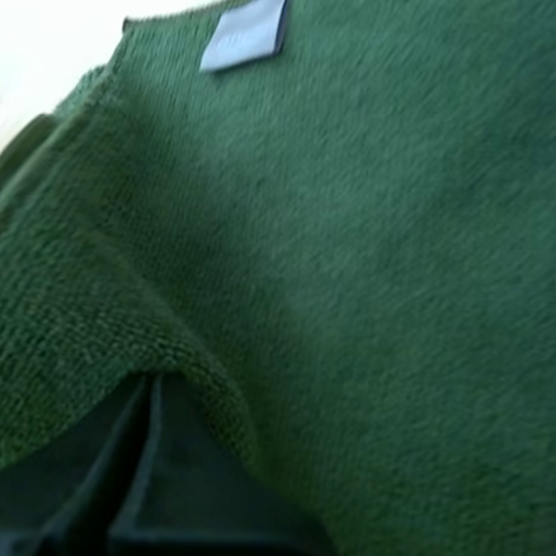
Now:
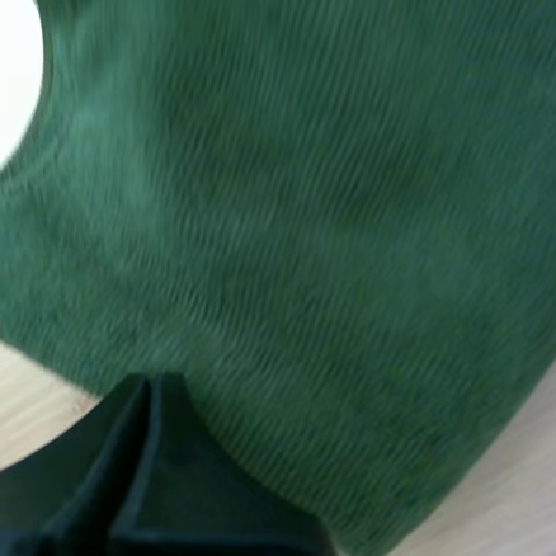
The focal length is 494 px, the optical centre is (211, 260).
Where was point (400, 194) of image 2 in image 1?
out of view
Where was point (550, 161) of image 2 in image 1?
out of view
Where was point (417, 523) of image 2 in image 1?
out of view
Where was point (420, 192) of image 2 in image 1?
out of view
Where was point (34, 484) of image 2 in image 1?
on the gripper
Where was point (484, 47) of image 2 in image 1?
out of view
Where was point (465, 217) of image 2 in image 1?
out of view
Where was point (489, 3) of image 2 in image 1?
out of view
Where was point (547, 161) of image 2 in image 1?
out of view
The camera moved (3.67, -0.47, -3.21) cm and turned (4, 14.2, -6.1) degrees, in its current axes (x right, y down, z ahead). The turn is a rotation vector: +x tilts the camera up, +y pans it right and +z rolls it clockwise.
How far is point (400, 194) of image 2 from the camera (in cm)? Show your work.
Match in image 1: out of view, so can't triangulate
Estimated depth ≈ 14.0 cm
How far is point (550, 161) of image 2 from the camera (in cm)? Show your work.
Match in image 1: out of view, so can't triangulate
Estimated depth ≈ 13.5 cm
